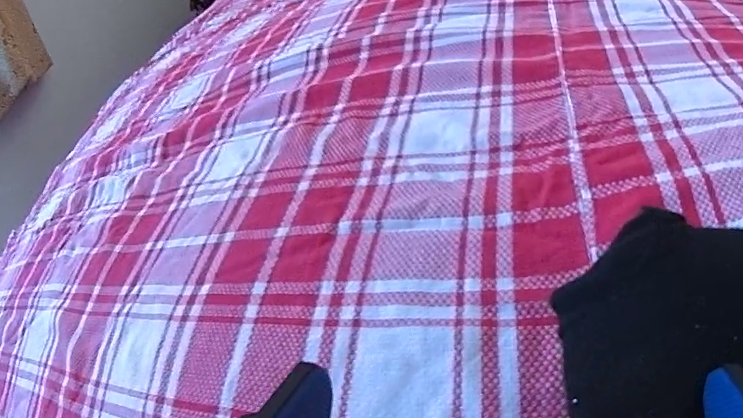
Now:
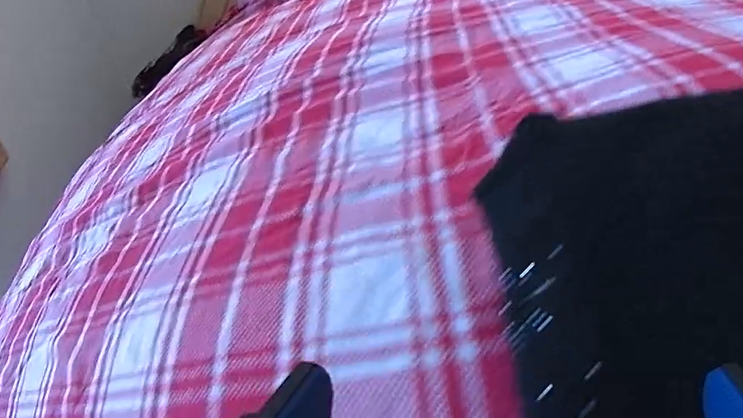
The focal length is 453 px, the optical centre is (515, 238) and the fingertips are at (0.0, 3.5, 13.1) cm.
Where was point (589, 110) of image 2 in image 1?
[707, 176]
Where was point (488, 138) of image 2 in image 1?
[575, 177]
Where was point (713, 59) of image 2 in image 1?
out of view
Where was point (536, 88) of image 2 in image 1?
[638, 116]
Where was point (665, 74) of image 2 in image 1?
out of view
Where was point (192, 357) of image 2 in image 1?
[194, 398]
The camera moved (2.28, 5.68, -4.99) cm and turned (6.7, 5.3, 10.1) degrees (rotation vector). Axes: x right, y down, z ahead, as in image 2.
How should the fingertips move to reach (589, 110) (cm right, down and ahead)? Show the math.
In image 1: (707, 176)
Lens distortion: small
With the camera's turn undone = (707, 176) rotated by (-6.7, -5.3, -10.1) degrees = (649, 203)
Shift in y = 203 - 110 = 93 px
Pixels from centre = 203 - 238 = -35 px
Depth = (focal length · move down - pixels from centre · move ahead) / shift = (453 · 5.68 - (-35) · (-4.99)) / 93 = (2573.04 - 174.65) / 93 = 2398.39 / 93 = 25.8 cm
Right of the camera ≈ 4.4 cm
Down from the camera ≈ -7.6 cm
Offset = (right, down, depth) - fingertips = (4.4, -7.6, 25.8) - (0.0, 3.5, 13.1) = (4.4, -11.1, 12.7) cm
Between the fingers? no
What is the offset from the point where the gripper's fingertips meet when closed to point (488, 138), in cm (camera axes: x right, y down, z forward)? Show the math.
In image 1: (575, 177)
Lens distortion: small
With the camera's turn undone = (575, 177) rotated by (-6.7, -5.3, -10.1) degrees = (526, 225)
Shift in y = 225 - 138 = 87 px
Pixels from centre = 225 - 238 = -13 px
Depth = (focal length · move down - pixels from centre · move ahead) / shift = (453 · 5.68 - (-13) · (-4.99)) / 87 = (2573.04 - 64.87) / 87 = 2508.17 / 87 = 28.8 cm
Right of the camera = (x - centre x) · depth / focal length = (488 - 515) · 28.8 / 453 = -1.7 cm
Down from the camera = (y - centre y) · depth / focal length = (138 - 238) · 28.8 / 453 = -6.4 cm
Offset = (right, down, depth) - fingertips = (-1.7, -6.4, 28.8) - (0.0, 3.5, 13.1) = (-1.7, -9.9, 15.7) cm
Between the fingers? no
